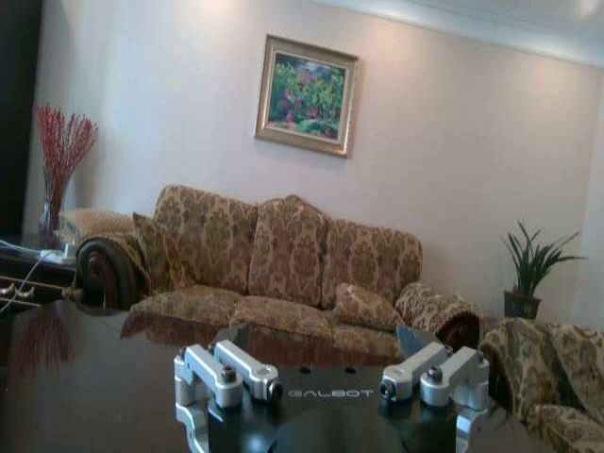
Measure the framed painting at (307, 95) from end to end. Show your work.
Actual size ≈ 79.6 cm
Endpoints: (260, 90), (353, 101)
Size in pixels = √((353 − 260)² + (101 − 90)²) = 94 px
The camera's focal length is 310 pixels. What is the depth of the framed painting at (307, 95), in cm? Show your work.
Distance from the camera = focal length × actual size ÷ size in pixels = 310 × 79.6 ÷ 94 = 262.5 cm
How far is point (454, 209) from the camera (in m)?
2.696
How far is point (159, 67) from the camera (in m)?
2.575
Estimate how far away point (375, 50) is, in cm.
266.7
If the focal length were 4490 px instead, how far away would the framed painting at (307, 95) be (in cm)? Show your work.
Distance from the camera = focal length × actual size ÷ size in pixels = 4490 × 79.6 ÷ 94 = 3802.2 cm
